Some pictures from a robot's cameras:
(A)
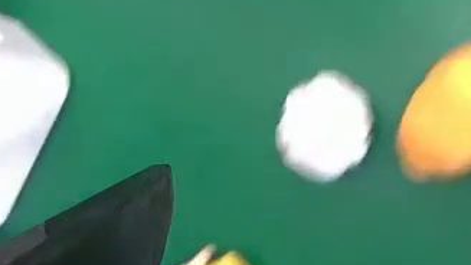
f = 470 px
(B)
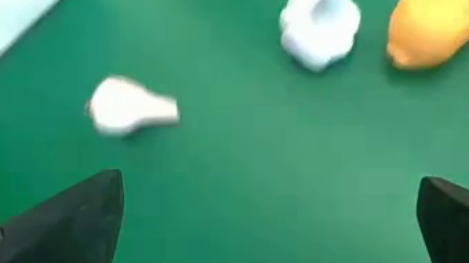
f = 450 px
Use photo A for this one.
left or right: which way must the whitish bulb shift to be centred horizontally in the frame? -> left
